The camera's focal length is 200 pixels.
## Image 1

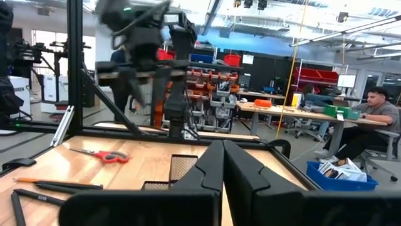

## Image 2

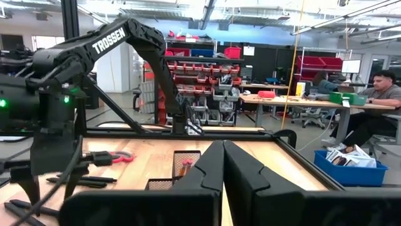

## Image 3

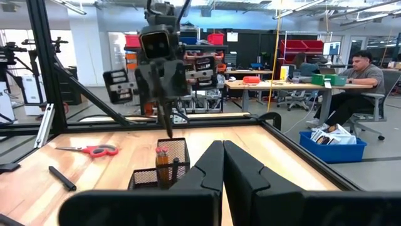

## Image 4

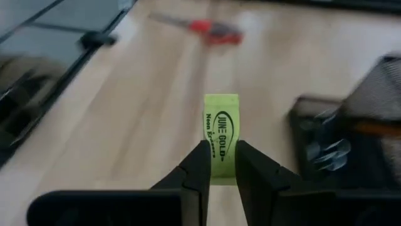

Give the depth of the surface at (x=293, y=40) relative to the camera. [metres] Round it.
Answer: 0.4
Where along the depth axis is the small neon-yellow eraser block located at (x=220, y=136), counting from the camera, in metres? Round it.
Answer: 0.1
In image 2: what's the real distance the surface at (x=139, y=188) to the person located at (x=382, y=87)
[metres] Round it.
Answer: 3.1
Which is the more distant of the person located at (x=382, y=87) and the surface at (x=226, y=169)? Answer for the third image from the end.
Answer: person located at (x=382, y=87)
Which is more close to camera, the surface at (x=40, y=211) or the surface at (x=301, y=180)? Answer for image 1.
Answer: surface at (x=40, y=211)
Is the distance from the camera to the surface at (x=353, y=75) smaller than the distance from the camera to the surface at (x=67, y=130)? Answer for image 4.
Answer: No
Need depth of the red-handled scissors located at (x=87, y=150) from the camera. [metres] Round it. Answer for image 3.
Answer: 0.5
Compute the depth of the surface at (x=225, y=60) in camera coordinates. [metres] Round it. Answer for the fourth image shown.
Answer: 0.3
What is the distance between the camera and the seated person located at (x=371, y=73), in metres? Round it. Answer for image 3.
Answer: 2.4
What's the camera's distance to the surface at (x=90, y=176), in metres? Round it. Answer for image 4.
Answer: 0.2
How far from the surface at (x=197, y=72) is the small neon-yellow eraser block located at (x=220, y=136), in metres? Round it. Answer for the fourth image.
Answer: 0.2
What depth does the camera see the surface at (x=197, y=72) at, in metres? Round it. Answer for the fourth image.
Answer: 0.3
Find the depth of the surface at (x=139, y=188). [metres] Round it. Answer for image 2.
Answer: 0.4
